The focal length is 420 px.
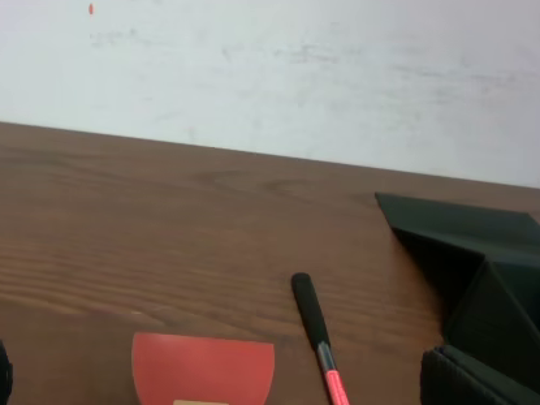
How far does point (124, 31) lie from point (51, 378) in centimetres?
44.1

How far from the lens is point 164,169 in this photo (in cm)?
53.4

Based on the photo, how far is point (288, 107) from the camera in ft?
1.939

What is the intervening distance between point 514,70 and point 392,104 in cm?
15.0

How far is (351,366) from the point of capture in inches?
12.32

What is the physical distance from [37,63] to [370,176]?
487mm

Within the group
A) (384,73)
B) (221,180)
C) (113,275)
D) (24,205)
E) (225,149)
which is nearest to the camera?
(113,275)

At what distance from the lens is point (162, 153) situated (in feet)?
1.884

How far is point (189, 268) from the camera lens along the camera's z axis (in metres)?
0.375

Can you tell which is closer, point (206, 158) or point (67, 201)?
point (67, 201)

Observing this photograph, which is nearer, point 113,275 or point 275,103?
point 113,275

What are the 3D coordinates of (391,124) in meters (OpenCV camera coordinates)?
(0.163, -0.107, 0.607)

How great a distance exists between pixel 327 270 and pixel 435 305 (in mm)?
98

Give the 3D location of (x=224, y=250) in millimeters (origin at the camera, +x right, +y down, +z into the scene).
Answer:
(-45, 47, 407)

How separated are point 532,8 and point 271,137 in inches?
13.49

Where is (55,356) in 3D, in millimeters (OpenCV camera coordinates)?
(-147, 105, 270)

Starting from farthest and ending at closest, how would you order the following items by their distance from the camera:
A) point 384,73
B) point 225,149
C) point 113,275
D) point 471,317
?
point 225,149, point 384,73, point 113,275, point 471,317

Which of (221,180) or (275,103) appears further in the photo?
(275,103)

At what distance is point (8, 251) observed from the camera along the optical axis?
350mm

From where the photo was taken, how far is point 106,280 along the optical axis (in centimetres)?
34.3

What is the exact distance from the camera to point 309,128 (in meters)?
0.606

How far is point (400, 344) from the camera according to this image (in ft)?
1.121

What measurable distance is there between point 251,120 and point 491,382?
1.783 ft
